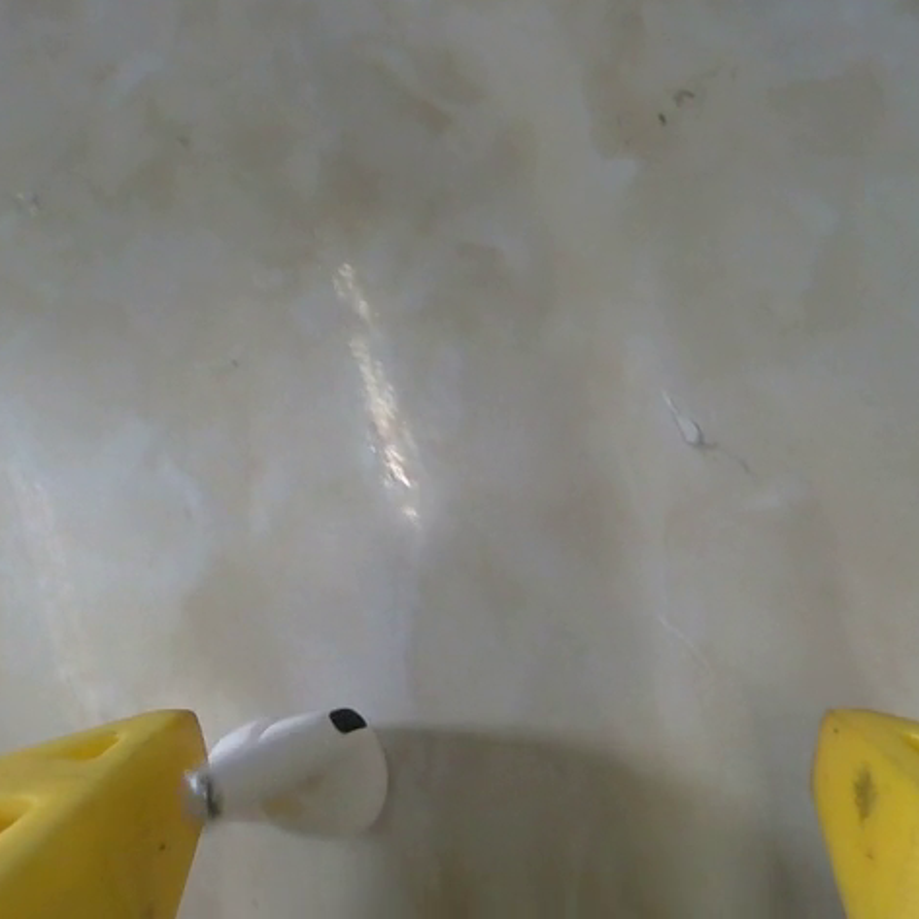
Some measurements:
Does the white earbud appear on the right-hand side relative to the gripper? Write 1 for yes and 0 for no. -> 0
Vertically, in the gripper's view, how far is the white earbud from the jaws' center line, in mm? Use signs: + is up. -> -7
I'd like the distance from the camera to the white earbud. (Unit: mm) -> 98
